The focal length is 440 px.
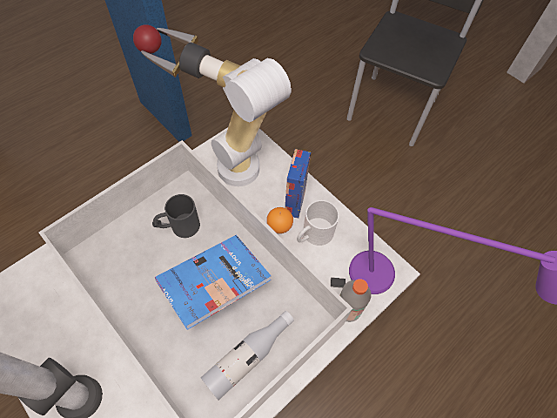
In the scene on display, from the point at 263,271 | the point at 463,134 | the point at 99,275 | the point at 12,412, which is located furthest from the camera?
the point at 463,134

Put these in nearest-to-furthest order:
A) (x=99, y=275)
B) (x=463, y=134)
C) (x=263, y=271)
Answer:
(x=263, y=271)
(x=99, y=275)
(x=463, y=134)

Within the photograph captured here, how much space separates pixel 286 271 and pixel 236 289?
179 millimetres

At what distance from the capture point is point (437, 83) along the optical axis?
206.0cm

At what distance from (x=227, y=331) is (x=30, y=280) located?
498mm

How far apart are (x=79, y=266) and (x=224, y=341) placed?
409 mm

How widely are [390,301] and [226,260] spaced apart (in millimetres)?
406

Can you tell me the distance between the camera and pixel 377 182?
7.630ft

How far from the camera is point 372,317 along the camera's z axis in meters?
1.040

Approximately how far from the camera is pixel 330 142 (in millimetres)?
2453

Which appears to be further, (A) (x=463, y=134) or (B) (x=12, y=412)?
(A) (x=463, y=134)

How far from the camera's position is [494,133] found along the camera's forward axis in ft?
8.248

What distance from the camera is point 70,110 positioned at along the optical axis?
2.525 meters

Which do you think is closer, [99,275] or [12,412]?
[99,275]

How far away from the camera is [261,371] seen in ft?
3.182

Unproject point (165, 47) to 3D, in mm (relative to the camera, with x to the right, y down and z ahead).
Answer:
(-488, -699, 1905)

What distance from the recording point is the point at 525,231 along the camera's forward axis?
86.61 inches

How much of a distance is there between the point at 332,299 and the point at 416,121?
6.102ft

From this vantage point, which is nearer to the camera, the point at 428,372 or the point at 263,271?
the point at 263,271

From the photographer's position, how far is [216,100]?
2.589 meters

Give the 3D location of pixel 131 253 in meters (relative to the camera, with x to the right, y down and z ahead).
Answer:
(-0.368, 0.112, 1.103)

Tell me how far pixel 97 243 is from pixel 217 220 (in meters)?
0.305

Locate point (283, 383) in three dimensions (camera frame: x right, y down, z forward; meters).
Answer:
(0.010, 0.380, 0.957)
